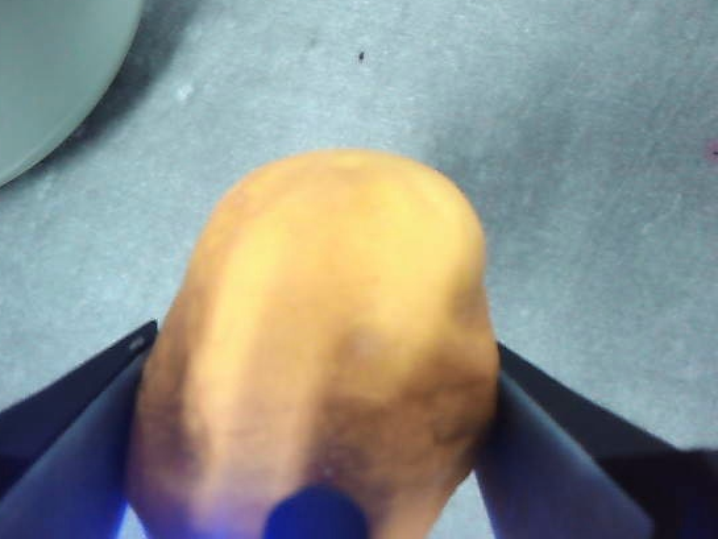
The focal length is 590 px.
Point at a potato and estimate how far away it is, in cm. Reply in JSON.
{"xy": [322, 330], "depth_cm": 8.3}
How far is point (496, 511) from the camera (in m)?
0.10
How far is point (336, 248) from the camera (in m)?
0.09
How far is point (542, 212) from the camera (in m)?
0.26
